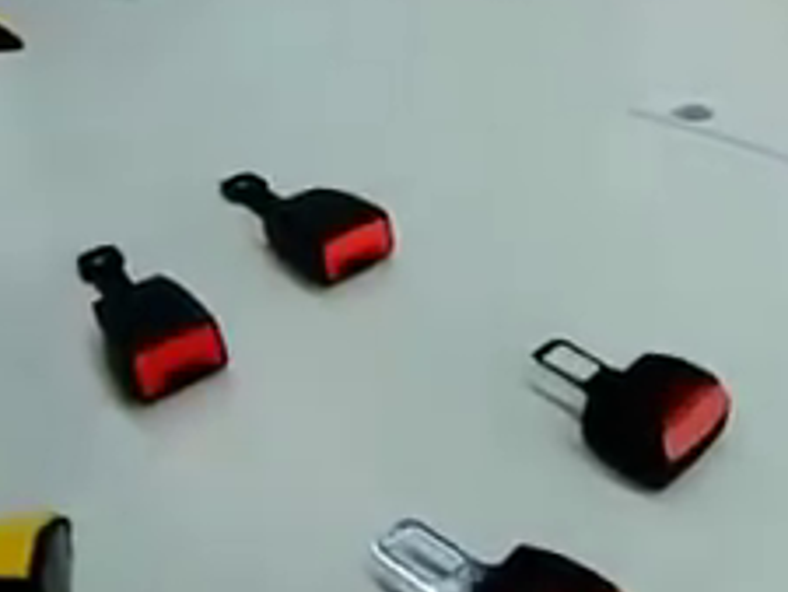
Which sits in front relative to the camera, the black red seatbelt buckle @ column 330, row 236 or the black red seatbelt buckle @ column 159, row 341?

black red seatbelt buckle @ column 159, row 341

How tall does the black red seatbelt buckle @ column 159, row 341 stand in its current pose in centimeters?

3.1

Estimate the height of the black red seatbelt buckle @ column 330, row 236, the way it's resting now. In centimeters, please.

3.1

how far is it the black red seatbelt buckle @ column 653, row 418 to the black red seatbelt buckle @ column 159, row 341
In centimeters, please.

21.3

